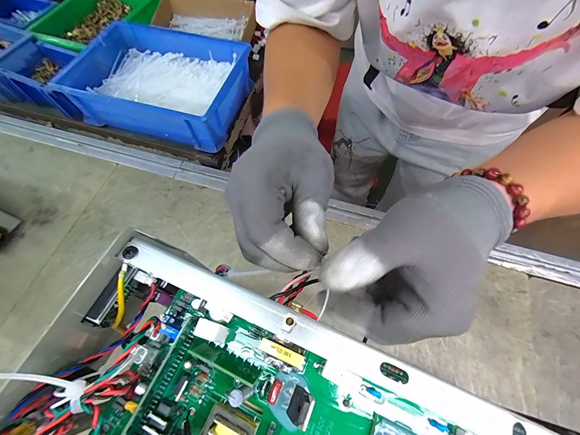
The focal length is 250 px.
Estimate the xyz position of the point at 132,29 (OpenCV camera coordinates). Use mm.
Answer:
(-310, -368, 495)

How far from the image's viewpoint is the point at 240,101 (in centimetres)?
49.7

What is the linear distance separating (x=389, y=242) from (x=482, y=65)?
22.1cm

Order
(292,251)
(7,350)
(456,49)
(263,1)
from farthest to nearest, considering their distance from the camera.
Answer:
(7,350)
(263,1)
(456,49)
(292,251)

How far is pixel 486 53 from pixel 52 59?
73.0 centimetres

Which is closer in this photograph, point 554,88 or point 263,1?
point 554,88

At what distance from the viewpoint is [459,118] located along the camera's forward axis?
437 millimetres

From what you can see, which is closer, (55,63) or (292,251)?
(292,251)

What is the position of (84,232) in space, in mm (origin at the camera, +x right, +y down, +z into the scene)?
(-332, 23, 408)

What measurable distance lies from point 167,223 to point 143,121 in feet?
0.61

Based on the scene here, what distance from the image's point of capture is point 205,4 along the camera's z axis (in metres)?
0.63

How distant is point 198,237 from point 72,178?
27.0 cm

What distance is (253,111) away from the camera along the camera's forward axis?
555mm

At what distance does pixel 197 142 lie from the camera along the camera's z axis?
0.44m

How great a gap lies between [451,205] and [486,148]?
0.44 m

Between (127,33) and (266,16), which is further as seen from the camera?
(127,33)

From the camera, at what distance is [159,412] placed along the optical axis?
0.465 ft

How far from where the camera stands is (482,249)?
5.92 inches

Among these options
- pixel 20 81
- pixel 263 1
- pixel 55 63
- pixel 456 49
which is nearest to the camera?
pixel 456 49

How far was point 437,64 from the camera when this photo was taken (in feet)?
0.85

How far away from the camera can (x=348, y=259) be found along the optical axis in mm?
141

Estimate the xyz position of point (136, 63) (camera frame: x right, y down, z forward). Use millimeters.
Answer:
(-312, -314, 515)

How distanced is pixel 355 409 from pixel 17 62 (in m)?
0.79
